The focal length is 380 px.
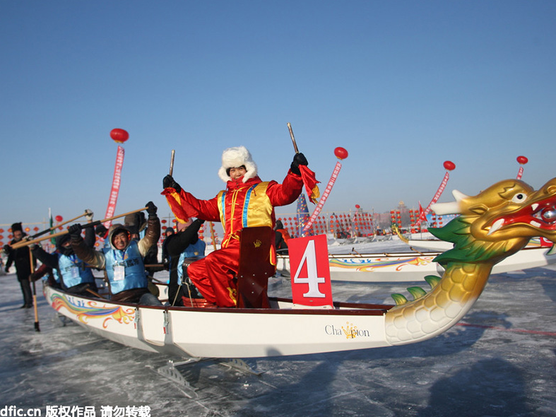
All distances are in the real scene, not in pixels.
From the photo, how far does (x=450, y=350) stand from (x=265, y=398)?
1.90m

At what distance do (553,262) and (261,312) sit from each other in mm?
6865

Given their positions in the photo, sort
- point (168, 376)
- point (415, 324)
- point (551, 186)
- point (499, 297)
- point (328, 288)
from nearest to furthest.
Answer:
point (551, 186), point (415, 324), point (328, 288), point (168, 376), point (499, 297)

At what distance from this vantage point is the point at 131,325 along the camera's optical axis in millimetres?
3670

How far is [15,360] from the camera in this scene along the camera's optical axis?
4.31 m

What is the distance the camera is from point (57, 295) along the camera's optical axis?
5.65 meters

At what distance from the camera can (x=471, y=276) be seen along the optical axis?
207 centimetres

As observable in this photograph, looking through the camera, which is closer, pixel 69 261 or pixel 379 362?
pixel 379 362

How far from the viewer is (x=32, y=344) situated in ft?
16.4

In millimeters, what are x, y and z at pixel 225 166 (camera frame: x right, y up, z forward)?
(-507, 400, 3678)

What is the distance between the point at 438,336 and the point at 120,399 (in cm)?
321

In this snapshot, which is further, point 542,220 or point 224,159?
point 224,159

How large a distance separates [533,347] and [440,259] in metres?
2.23

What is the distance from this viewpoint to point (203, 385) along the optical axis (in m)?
3.27

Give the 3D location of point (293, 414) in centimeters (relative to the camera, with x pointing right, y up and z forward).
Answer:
(10, -137, 256)

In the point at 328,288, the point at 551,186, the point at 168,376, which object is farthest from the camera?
the point at 168,376

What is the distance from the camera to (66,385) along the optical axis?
3420 millimetres

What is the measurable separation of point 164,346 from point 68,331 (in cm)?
324

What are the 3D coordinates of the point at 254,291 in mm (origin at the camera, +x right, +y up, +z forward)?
(-191, -681, 3151)

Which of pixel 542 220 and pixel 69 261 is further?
pixel 69 261

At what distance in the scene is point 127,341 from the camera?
3948 millimetres

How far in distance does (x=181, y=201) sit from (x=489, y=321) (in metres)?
3.80

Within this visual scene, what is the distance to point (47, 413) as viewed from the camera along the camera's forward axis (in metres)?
2.87
